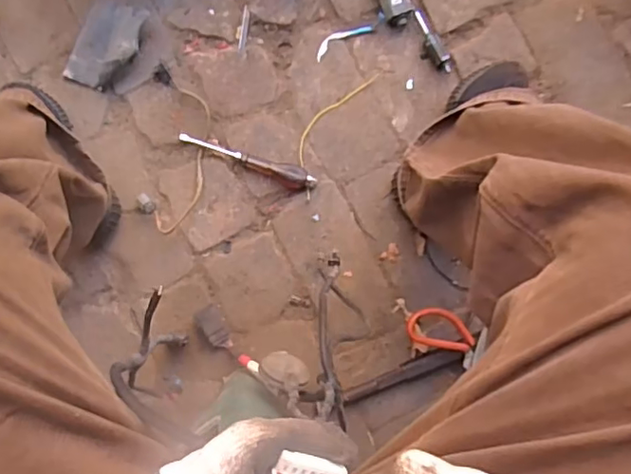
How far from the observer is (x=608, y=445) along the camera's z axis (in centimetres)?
38.8

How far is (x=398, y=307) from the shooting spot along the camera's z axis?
0.866 meters

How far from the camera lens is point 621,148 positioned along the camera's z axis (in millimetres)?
540

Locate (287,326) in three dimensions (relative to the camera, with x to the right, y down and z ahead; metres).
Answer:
(-0.047, 0.130, 0.846)

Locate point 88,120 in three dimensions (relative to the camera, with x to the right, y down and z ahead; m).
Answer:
(-0.345, -0.178, 0.808)

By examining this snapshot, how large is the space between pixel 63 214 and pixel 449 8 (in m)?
0.649

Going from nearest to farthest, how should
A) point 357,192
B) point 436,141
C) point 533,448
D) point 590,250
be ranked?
1. point 533,448
2. point 590,250
3. point 436,141
4. point 357,192

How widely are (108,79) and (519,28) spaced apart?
60.9cm

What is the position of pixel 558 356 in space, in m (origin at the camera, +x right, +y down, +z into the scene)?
(0.153, 0.078, 0.418)

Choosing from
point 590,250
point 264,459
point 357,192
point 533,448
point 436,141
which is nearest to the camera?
point 264,459

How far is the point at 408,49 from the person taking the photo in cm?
87.8

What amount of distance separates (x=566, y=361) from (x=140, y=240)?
0.585 m

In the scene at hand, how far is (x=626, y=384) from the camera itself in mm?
399

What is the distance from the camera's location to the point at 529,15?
2.976ft

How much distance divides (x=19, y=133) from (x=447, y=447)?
0.503 m

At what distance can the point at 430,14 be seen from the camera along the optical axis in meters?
0.886

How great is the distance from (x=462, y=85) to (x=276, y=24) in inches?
11.16

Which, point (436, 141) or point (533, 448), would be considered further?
point (436, 141)

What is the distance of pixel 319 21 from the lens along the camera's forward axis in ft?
2.848

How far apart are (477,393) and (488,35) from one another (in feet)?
2.040

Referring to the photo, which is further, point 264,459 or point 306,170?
point 306,170

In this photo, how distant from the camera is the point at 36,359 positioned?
36.2 centimetres

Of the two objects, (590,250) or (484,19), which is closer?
(590,250)
